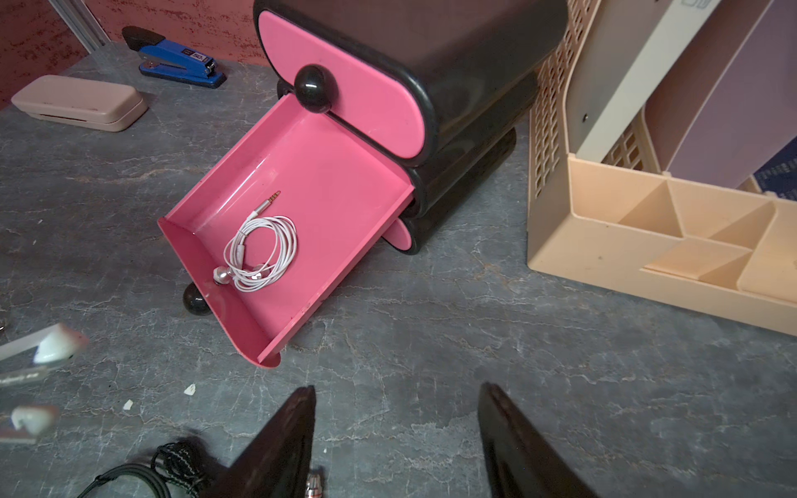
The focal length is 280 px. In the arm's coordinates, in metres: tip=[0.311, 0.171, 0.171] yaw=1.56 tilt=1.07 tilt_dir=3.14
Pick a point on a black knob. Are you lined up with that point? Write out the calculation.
Black knob: at (316, 89)
Spot straight below the gripper: (396, 431)
Error right in the picture ≈ -0.056 m
Error up in the picture ≈ 0.178 m
Picture right, in the arm's axes = (cos(yaw), sin(yaw)) = (cos(1.56), sin(1.56)) = (0.011, 1.000)
Picture up, in the arm's axes = (-sin(yaw), cos(yaw)) = (-1.000, 0.011)
Move = error right × picture right + error up × picture up = -0.056 × (0.011, 1.000) + 0.178 × (-1.000, 0.011) = (-0.179, -0.054) m
New position = tip + move = (0.311, 0.171) + (-0.179, -0.054) = (0.132, 0.117) m
Distance to move = √((-0.179)² + (-0.054)²) = 0.187 m
Lined up (within 0.02 m)? 0.187 ≥ 0.02, so no
